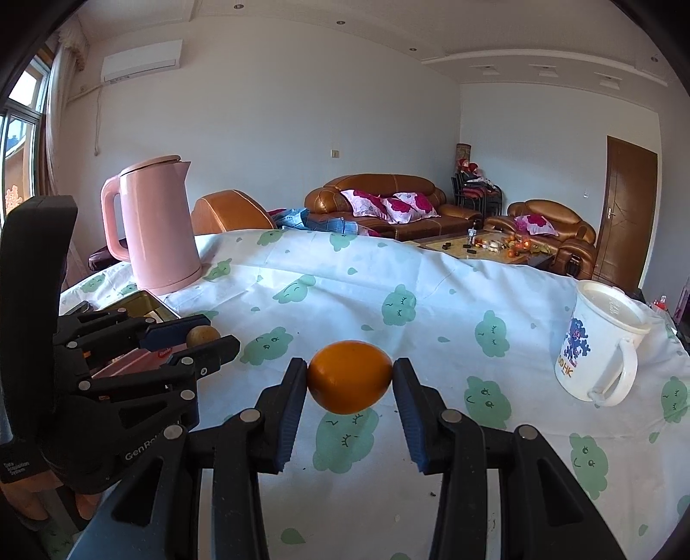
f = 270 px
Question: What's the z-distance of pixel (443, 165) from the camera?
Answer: 369.4 centimeters

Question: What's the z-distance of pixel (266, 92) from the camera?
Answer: 194.6 centimeters

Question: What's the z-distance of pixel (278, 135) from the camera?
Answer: 223.4 centimeters

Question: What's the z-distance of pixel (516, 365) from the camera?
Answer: 22.7 centimeters

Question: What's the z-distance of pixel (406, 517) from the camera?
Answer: 11.3 centimeters

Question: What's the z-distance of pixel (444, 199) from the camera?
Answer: 341.4 centimeters

